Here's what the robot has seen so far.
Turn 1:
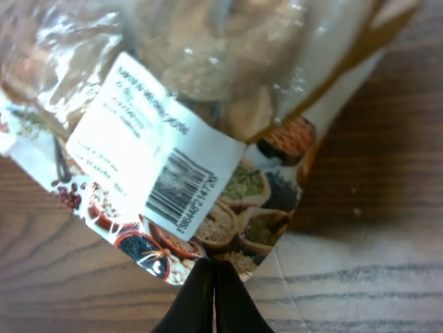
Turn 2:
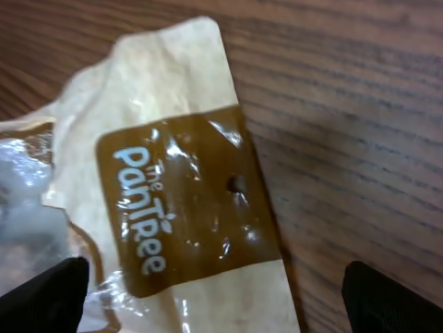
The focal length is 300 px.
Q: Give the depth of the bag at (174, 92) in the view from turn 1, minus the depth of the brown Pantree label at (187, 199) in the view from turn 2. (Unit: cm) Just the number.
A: -5.4
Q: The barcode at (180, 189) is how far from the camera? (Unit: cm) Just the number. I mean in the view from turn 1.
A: 8.3
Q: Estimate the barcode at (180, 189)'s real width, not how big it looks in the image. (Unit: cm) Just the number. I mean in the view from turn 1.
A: 1.1
